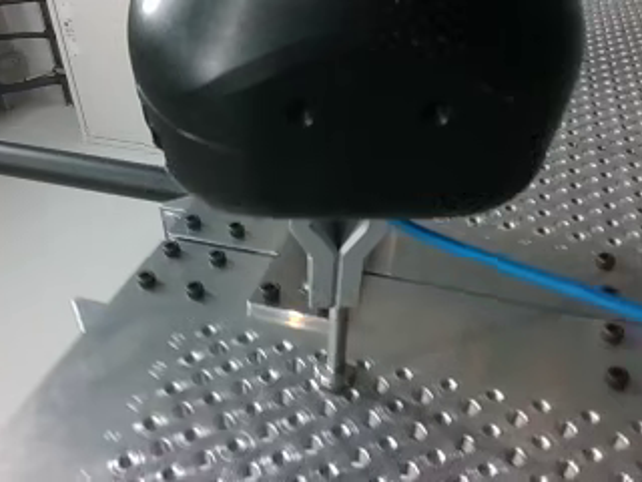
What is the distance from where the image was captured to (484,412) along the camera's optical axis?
0.27 m

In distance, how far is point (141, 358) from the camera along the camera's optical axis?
0.963 ft

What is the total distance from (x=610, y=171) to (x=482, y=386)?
0.767 feet

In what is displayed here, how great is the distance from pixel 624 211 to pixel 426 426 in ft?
0.73

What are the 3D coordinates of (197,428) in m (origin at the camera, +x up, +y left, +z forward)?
(-0.081, 0.053, 0.261)

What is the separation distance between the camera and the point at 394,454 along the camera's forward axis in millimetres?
252

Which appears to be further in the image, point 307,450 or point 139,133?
point 139,133

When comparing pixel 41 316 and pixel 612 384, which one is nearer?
pixel 612 384

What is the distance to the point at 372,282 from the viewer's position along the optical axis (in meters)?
0.34

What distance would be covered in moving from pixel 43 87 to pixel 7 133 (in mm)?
224

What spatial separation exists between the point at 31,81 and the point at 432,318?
213.3 centimetres

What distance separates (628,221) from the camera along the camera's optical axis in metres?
0.39

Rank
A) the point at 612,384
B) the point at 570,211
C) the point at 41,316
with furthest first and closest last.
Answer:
the point at 41,316 > the point at 570,211 > the point at 612,384

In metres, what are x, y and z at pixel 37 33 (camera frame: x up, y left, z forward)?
(0.680, 0.929, 1.972)

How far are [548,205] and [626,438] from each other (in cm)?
17.9

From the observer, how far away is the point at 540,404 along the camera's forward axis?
0.28m

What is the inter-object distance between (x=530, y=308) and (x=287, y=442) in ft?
0.49

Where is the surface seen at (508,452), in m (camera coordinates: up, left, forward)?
(-0.087, -0.077, 0.255)

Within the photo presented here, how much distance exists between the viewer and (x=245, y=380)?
0.28 metres

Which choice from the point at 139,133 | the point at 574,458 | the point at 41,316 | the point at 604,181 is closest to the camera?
the point at 574,458

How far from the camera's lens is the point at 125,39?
1696 millimetres

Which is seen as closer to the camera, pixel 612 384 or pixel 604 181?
pixel 612 384

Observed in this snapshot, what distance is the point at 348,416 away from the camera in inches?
10.52
